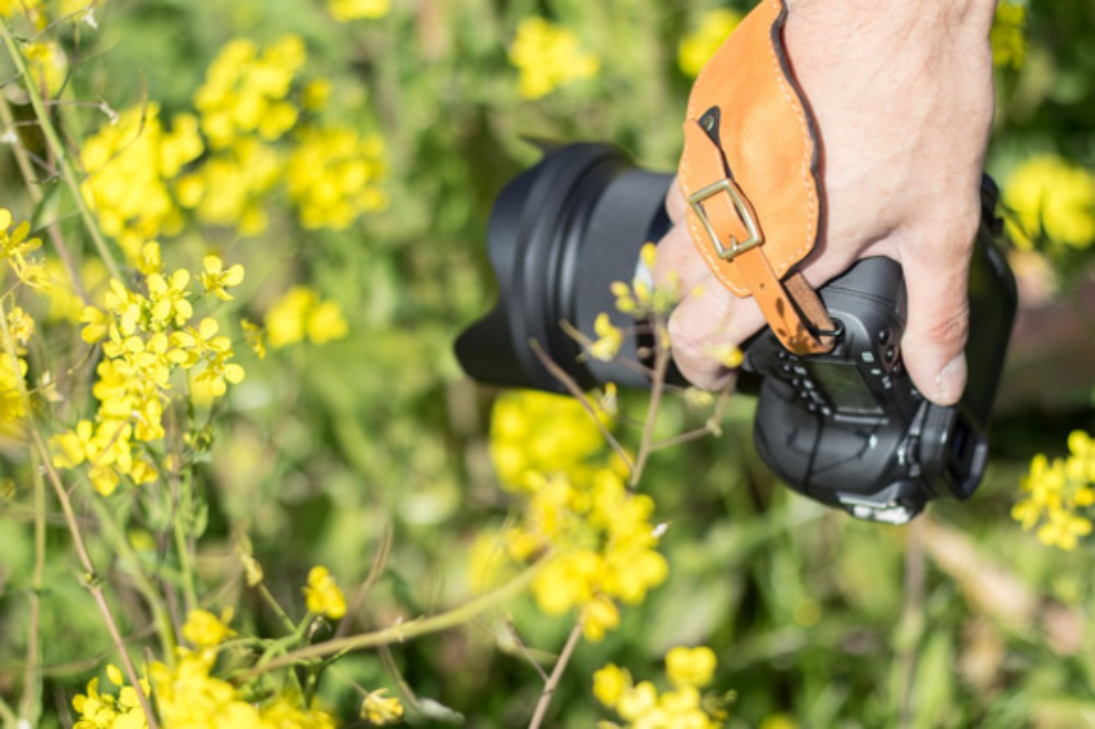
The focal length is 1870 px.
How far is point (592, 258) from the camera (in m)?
0.713
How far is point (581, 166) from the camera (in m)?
0.731
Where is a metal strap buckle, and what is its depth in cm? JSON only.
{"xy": [739, 209], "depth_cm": 62.6}
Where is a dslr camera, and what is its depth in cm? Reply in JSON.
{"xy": [799, 399], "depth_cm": 68.7}
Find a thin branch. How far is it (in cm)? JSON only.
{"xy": [400, 628], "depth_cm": 56.0}
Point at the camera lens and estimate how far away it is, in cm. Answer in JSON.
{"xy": [564, 265], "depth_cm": 71.7}
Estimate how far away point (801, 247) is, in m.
0.621
